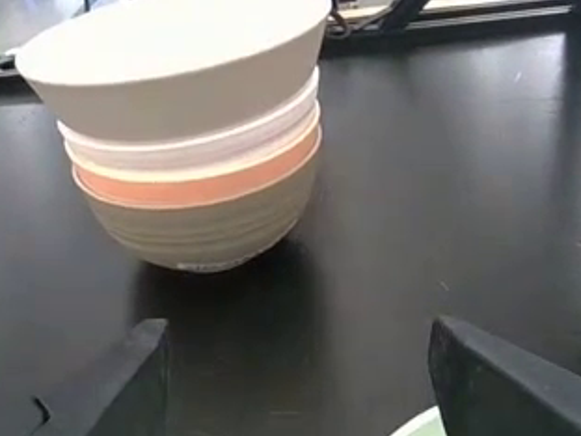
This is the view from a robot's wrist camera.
Quick one: depth of the surface at (531, 105), in inches?
=> 21.5 inches
How far does the surface at (332, 407) lie from the point of view of this shot, in inches?
=> 11.3 inches
Depth difference? the surface at (28, 15) vs. the surface at (149, 51). In inches, please.
=> 185.9 inches
Depth of the surface at (25, 8) minus depth of the surface at (75, 218), in inches?
=> 191.1 inches
The surface at (393, 345) — depth, in inches?
=> 12.6 inches
What distance separates the surface at (25, 8) from the surface at (332, 407), in inches?
=> 232.5 inches
Determine the distance from the surface at (393, 345) to the surface at (28, 15). In inches, please.
=> 221.8 inches
